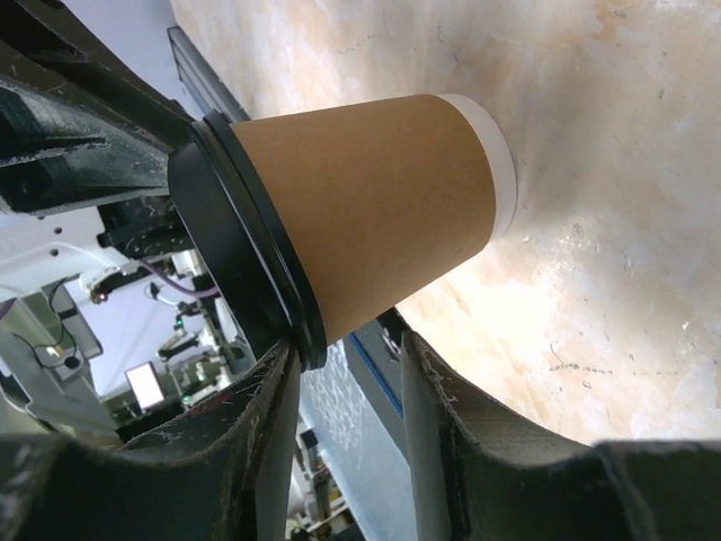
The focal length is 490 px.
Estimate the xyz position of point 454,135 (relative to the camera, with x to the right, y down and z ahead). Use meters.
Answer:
(0.031, -0.044, 0.160)

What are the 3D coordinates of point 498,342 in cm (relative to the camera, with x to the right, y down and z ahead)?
(6.3, 3.3, 22.0)

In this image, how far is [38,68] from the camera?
0.534 feet

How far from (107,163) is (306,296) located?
0.356 ft

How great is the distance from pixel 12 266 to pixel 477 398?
0.461 meters

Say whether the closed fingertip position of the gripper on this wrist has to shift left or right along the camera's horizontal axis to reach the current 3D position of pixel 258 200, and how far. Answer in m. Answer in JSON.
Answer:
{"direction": "left", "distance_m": 0.024}

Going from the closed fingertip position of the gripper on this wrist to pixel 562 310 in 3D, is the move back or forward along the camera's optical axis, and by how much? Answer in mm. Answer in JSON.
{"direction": "forward", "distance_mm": 25}

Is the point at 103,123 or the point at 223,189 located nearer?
the point at 223,189

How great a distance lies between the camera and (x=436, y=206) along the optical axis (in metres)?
0.152

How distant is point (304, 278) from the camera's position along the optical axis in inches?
5.01

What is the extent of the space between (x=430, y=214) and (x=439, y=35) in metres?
0.074

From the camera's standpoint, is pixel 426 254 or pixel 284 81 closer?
pixel 426 254

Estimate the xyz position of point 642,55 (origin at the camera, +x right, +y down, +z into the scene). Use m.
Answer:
(0.067, -0.051, 0.115)

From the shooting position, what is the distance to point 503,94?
160mm

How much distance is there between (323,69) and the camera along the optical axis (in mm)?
276

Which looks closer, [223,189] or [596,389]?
[223,189]

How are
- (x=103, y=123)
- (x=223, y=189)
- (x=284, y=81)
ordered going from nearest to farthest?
(x=223, y=189) < (x=103, y=123) < (x=284, y=81)

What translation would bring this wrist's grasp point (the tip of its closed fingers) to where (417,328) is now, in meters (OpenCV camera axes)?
(0.037, 0.014, 0.148)

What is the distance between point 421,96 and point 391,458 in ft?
1.155

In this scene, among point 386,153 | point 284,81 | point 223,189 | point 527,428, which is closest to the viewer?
point 527,428

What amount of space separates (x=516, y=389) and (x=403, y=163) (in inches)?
5.05

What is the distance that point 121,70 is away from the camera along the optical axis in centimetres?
18.0

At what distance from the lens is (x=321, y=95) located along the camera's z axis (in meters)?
0.294

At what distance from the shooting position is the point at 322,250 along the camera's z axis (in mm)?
131

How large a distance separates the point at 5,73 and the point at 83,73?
26 millimetres

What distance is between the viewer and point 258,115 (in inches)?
17.08

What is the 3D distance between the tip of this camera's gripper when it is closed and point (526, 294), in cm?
7.9
